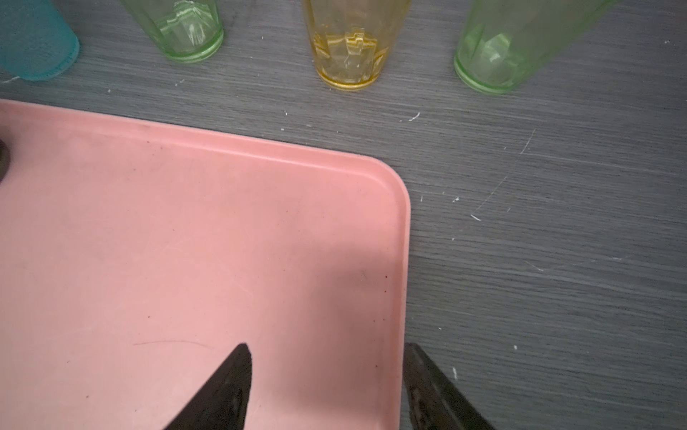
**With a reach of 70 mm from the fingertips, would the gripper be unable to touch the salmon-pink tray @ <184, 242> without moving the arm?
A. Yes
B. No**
A.

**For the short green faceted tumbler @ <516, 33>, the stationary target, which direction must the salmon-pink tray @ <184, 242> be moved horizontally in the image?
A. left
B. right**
B.

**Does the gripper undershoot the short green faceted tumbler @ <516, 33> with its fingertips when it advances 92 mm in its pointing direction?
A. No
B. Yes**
B.

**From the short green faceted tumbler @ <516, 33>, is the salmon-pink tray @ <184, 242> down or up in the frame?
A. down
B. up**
A.

